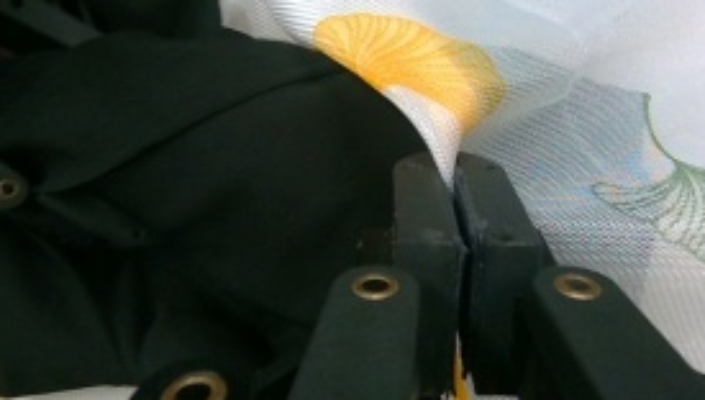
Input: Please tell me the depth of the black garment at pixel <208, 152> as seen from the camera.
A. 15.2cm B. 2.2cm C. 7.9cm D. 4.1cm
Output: A
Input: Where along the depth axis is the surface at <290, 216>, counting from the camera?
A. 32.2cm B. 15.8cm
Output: B
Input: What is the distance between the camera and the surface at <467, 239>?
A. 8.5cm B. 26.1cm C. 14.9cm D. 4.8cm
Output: A
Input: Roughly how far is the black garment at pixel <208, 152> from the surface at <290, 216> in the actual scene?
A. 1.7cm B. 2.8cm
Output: B
